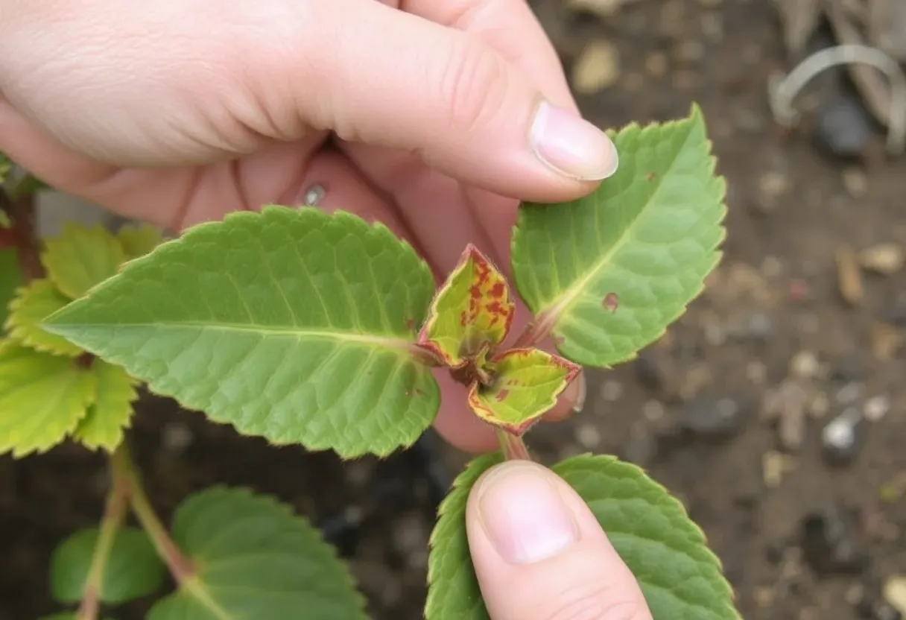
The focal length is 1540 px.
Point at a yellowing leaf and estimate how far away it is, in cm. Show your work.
Pixel: (469, 311)
Edges: (447, 364), (489, 261)
Size in the image = √((489 - 447)² + (364 - 261)²) = 111 px
Real size ≈ 1.6 cm
Distance from the camera = focal length · real size / size in the image = 1540 · 1.6 / 111 = 22.2 cm
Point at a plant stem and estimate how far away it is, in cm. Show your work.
Pixel: (152, 520)
Edges: (116, 451), (185, 580)
Size in the image = √((185 - 116)² + (580 - 451)²) = 146 px
Real size ≈ 2.7 cm
Distance from the camera = focal length · real size / size in the image = 1540 · 2.7 / 146 = 28.5 cm
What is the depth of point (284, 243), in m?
0.22
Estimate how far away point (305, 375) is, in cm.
22.3
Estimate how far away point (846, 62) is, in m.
0.39
